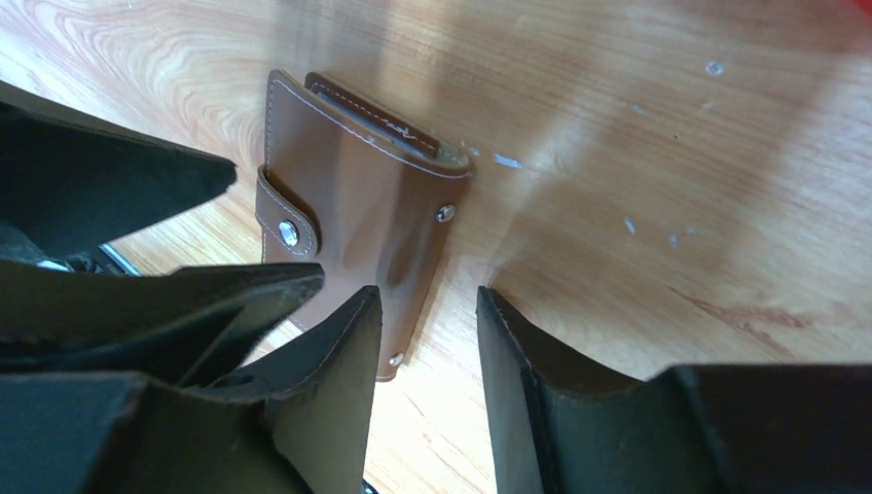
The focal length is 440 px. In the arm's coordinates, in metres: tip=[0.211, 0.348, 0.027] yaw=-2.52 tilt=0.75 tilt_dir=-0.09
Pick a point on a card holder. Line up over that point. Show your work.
Card holder: at (361, 179)
Where the gripper would land: (430, 286)
Offset right in the picture ~ -0.018 m
Offset up in the picture ~ 0.039 m
Picture right, in the arm's axes = (cos(yaw), sin(yaw)) = (cos(-2.52), sin(-2.52)) = (-0.813, -0.582)
Picture up, in the arm's axes = (-sin(yaw), cos(yaw)) = (0.582, -0.813)
Move = offset right * picture right + offset up * picture up = -0.018 * (-0.813, -0.582) + 0.039 * (0.582, -0.813) = (0.037, -0.021) m
New position = tip + move = (0.211, 0.348) + (0.037, -0.021) = (0.248, 0.327) m
Distance to move = sqrt(0.037**2 + (-0.021)**2) = 0.043 m
Lined up already (within 0.02 m)? 0.043 >= 0.02, so no
